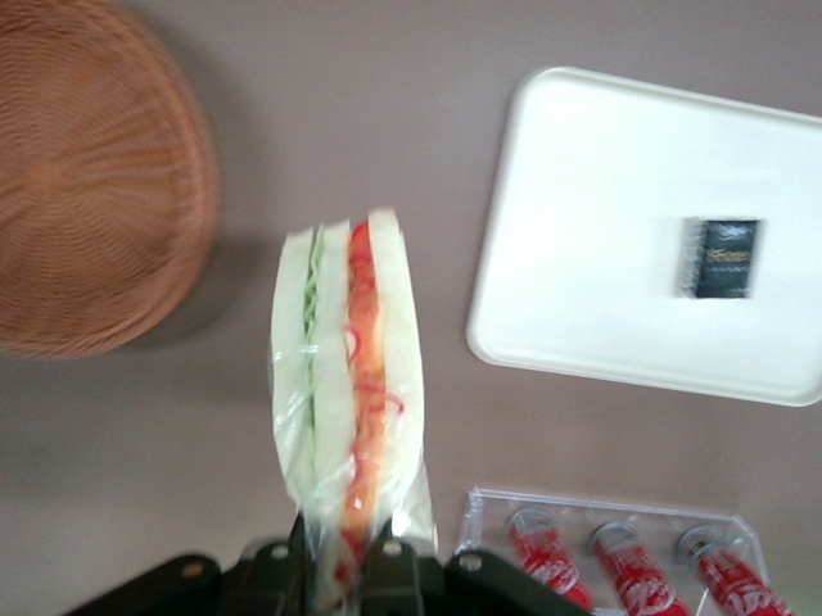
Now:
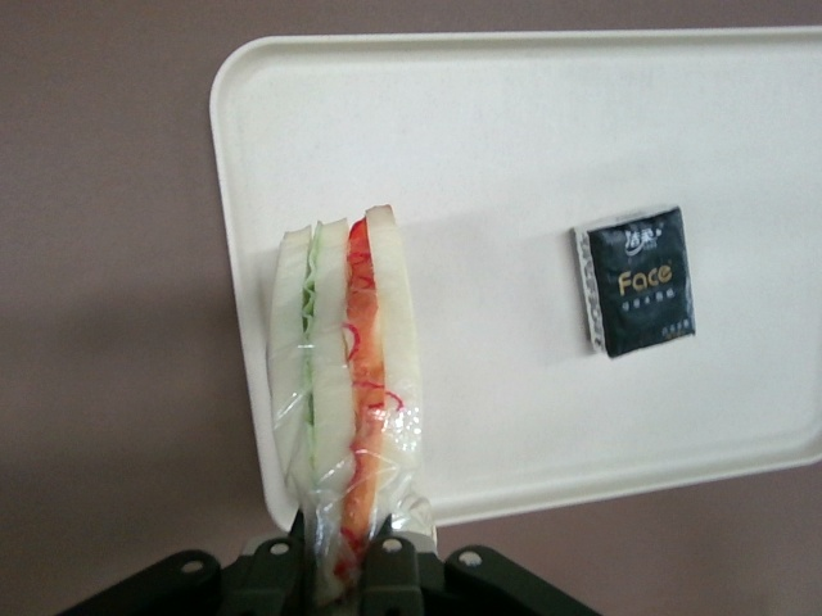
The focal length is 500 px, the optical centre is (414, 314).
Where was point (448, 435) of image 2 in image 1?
[581, 322]
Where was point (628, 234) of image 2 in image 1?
[724, 227]
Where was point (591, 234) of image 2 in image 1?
[704, 222]
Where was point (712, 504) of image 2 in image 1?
[725, 415]
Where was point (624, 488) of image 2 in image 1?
[674, 386]
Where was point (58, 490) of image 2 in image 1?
hidden
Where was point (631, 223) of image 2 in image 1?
[728, 222]
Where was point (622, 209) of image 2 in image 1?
[725, 213]
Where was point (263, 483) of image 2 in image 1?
[471, 319]
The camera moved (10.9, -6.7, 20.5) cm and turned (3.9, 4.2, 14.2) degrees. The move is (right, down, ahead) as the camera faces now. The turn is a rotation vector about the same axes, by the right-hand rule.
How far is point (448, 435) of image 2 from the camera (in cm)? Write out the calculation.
Match in image 1: (581, 322)
Lens distortion: small
Corrected for the turn = (581, 322) rotated by (-3.9, -4.2, -14.2) degrees = (543, 319)
Parallax in y = 319 − 435 = -116 px
Pixels from centre = 319 − 314 = 5 px
Depth = (focal length × move down − pixels from centre × move ahead) / parallax = (500 × (-6.7) − 5 × 20.5) / (-116) = (-3350 − 102.5) / (-116) = -3452.5 / (-116) = 29.8 cm
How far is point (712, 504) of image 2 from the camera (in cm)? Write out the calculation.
Match in image 1: (725, 415)
Lens distortion: small
Corrected for the turn = (725, 415) rotated by (-3.9, -4.2, -14.2) degrees = (698, 372)
Parallax in y = 372 − 504 = -132 px
Pixels from centre = 372 − 314 = 58 px
Depth = (focal length × move down − pixels from centre × move ahead) / parallax = (500 × (-6.7) − 58 × 20.5) / (-132) = (-3350 − 1189) / (-132) = -4539 / (-132) = 34.4 cm
